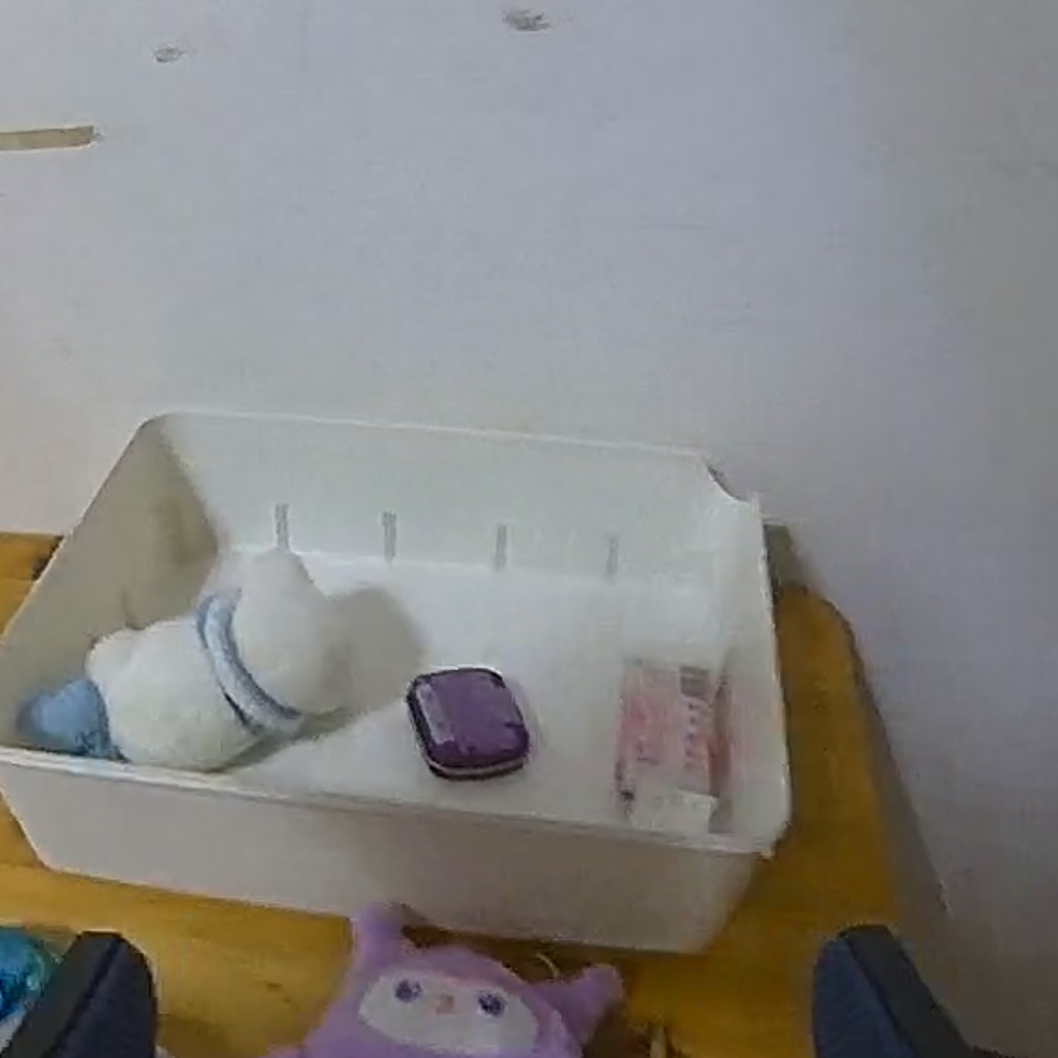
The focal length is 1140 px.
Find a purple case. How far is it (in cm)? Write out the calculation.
Position in the image: (470, 725)
Endpoints: (450, 669), (487, 781)
Size in the image = √((487 − 450)² + (781 − 669)²) = 118 px
True size ≈ 4.9 cm
Distance = focal length × true size ÷ size in the image = 1140 × 4.9 ÷ 118 = 47.3 cm
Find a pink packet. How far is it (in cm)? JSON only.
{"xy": [672, 740], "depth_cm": 46.0}
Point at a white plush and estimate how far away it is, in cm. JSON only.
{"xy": [227, 676], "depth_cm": 42.5}
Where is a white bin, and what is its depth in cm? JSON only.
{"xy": [365, 841], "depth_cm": 37.5}
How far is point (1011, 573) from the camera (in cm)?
52.9
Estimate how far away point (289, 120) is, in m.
0.424
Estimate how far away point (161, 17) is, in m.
0.398
